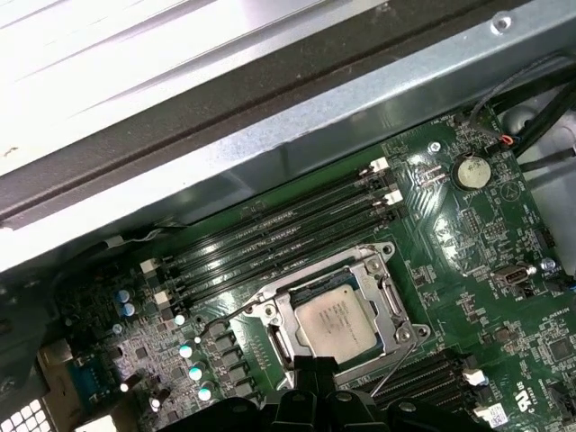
At what distance from the camera does the cover at (389, 307) appear (cm)? 21.6
Could you figure out which of the cpu at (335, 319) and the spot at (55, 270) is farther away? cpu at (335, 319)
Which sits closer to the camera, the spot at (517, 391) or the spot at (456, 86), in this frame? spot at (456, 86)
The spot at (462, 298) is how far from the camera (cm)? 22.1
Which one's nearer, the spot at (443, 298) or the spot at (372, 24)? spot at (372, 24)
Give the depth of the spot at (87, 43) relative to the camera. I need it in cm. 25.2
What is the true 3D distance from the spot at (462, 298) to the cover at (389, 307) (cm)? 4.8
